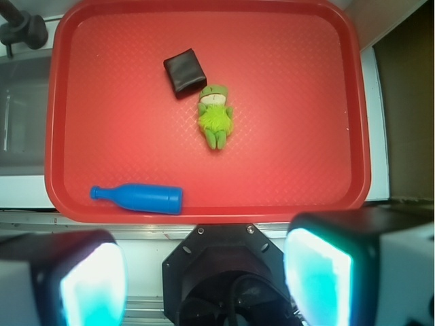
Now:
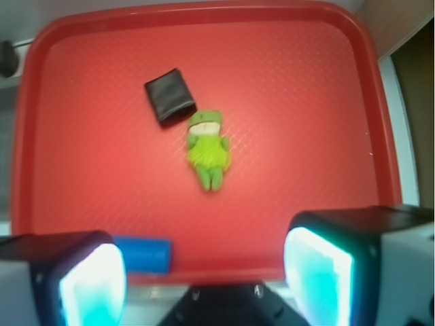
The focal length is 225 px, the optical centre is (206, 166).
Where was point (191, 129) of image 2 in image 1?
[202, 99]
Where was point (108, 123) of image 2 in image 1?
[130, 93]
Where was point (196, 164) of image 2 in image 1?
[205, 127]
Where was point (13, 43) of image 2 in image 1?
[43, 18]
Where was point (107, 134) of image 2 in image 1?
[129, 102]
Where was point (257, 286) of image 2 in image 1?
[249, 228]
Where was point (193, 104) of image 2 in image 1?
[204, 80]
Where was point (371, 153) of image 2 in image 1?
[348, 129]
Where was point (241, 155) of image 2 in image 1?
[241, 124]
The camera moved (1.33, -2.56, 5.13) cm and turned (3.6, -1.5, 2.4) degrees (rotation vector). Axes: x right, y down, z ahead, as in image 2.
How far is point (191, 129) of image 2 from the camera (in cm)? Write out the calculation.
In image 1: (202, 99)
Lens distortion: small
Corrected for the turn = (202, 99) rotated by (-3.6, 1.5, -2.4) degrees = (205, 114)
Shift in y = 114 - 129 = -15 px
Pixels from centre = 114 - 166 = -52 px
Depth = (focal length * move down - pixels from centre * move ahead) / shift = (225 * (-2.56) - (-52) * 5.13) / (-15) = (-576 - (-266.76)) / (-15) = -309.24 / (-15) = 20.6 cm
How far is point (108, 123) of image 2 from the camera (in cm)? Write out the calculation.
In image 1: (130, 93)
Lens distortion: small
Corrected for the turn = (130, 93) rotated by (-3.6, 1.5, -2.4) degrees = (135, 112)
Shift in x = 135 - 108 = 27 px
Pixels from centre = 135 - 206 = -71 px
Depth = (focal length * move right - pixels from centre * move ahead) / shift = (225 * 1.33 - (-71) * 5.13) / 27 = (299.25 - (-364.23)) / 27 = 663.48 / 27 = 24.6 cm
